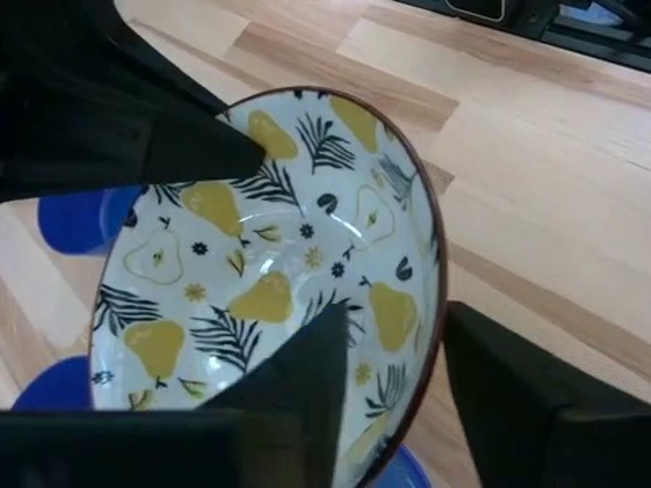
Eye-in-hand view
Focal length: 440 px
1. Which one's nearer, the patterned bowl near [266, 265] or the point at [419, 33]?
The patterned bowl near [266, 265]
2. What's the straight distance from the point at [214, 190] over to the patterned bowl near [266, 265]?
3.2 centimetres
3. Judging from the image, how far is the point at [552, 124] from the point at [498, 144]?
3.0 centimetres
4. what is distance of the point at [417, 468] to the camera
20.1 centimetres
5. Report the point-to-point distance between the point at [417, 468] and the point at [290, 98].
17.2 centimetres
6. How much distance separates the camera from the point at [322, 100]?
13.3 centimetres
